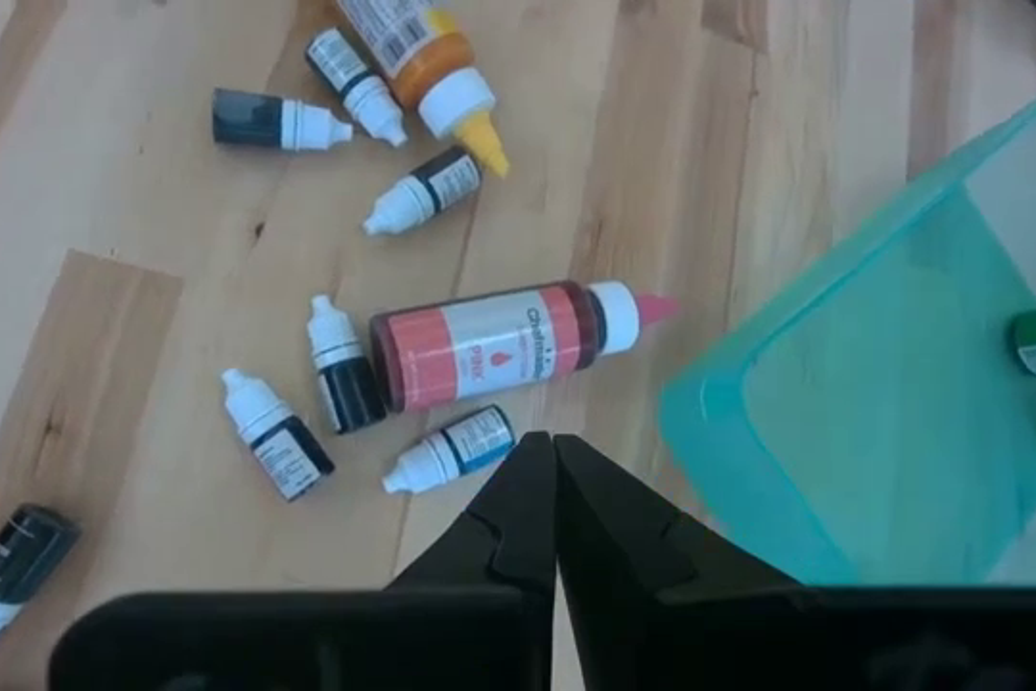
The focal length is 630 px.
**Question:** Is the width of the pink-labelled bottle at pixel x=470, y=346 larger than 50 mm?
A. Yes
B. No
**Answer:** B.

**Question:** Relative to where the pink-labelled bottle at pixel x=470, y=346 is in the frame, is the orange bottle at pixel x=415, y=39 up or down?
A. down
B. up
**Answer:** B.

